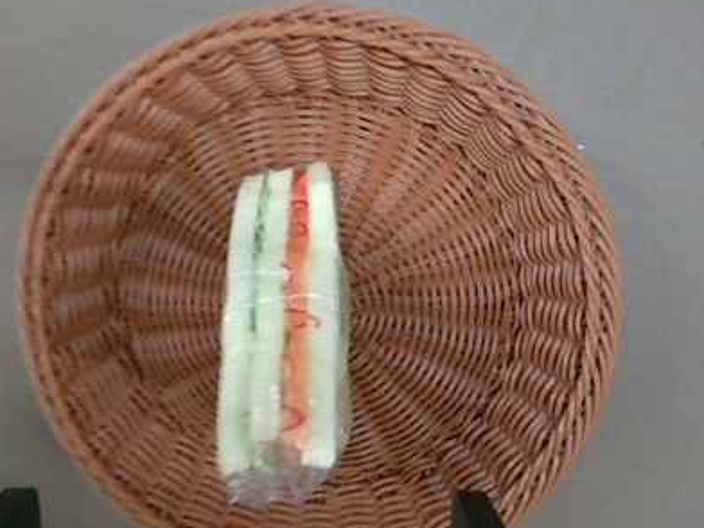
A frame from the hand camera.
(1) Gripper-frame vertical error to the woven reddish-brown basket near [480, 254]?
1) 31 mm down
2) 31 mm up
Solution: 2)
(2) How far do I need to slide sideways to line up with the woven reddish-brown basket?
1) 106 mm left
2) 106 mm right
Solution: 2)
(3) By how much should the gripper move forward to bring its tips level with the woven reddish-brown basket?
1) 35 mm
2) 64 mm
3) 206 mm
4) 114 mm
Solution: 3)
